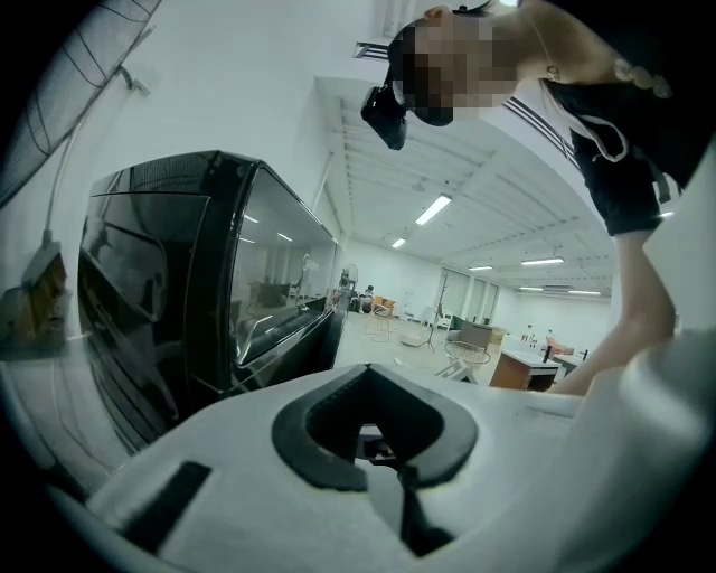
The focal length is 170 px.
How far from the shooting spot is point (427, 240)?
4.81 meters

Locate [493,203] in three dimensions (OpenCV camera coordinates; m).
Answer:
(2.179, -1.346, 2.205)

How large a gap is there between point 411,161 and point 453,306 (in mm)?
5698

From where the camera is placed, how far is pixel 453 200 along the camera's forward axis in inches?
99.76

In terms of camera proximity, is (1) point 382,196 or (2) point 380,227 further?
(2) point 380,227

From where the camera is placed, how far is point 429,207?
2.55m

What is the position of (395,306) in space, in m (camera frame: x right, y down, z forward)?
(1.246, 0.779, 6.071)

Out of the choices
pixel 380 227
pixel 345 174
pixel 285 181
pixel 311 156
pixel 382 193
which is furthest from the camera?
pixel 380 227

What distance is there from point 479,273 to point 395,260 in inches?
136.04

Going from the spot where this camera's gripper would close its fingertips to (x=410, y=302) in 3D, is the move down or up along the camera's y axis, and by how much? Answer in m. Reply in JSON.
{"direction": "down", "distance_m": 0.609}

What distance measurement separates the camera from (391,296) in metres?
6.08

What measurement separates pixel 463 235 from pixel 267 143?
432.8 cm

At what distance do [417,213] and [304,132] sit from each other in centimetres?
292.5

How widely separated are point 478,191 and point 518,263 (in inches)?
138.18

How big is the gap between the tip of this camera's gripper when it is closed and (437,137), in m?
2.38

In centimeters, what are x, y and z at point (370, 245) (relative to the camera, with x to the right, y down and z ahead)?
(35.1, -144.1, 611.0)

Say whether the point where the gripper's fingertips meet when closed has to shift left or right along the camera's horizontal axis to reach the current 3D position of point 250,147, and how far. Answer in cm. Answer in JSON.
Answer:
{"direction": "left", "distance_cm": 65.5}

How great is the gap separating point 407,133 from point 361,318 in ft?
14.31

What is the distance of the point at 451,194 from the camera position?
244.1cm

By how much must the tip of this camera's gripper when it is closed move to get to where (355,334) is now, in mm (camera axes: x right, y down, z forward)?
(-130, 930, 3179)

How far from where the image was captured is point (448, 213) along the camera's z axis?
3.06 meters

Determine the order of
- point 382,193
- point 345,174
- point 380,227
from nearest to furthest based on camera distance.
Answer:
point 345,174, point 382,193, point 380,227

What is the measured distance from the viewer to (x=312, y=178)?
5.739 ft

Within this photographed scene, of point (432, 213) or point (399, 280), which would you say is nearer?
point (432, 213)

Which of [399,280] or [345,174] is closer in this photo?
[345,174]

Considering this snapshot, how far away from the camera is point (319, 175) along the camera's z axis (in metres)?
1.92

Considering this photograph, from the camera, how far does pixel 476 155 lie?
1.50 m
